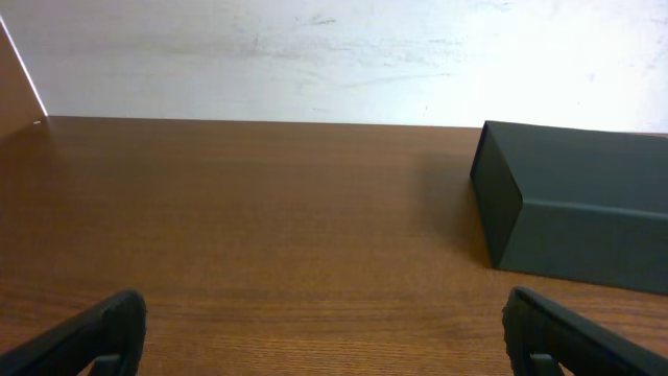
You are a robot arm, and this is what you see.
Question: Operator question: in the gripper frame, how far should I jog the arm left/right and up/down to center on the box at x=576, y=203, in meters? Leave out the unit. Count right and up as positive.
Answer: (0.199, -0.059)

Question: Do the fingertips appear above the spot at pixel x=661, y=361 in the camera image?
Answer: yes

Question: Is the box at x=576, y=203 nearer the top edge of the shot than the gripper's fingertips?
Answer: yes

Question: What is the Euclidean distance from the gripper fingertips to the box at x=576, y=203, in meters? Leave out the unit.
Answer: 0.269

